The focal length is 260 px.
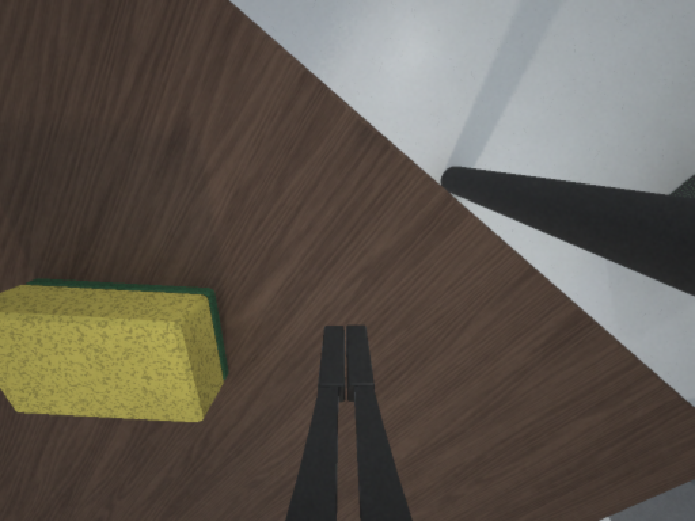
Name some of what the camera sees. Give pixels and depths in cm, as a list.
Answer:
- sponge (111, 349): 11.2 cm

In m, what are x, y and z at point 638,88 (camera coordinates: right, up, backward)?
(0.897, 0.529, -0.788)

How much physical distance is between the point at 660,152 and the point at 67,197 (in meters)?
1.43

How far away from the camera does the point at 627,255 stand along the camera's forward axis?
0.29 meters

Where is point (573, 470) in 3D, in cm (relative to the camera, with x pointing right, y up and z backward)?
(16.8, -15.6, -19.0)

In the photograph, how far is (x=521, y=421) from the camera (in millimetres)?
171

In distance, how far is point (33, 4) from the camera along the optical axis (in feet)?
0.30

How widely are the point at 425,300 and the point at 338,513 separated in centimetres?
22.0

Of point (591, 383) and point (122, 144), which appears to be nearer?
point (122, 144)

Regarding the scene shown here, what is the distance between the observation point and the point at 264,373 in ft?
0.52

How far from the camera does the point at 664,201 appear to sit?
0.28m

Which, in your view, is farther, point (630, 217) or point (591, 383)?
point (630, 217)

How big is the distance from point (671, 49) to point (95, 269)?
4.558ft

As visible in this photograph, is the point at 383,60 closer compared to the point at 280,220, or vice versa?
the point at 280,220

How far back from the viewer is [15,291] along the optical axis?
0.12 meters

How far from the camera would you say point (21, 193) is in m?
0.12

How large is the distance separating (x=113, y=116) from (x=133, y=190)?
0.098 feet

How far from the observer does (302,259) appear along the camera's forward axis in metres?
0.13
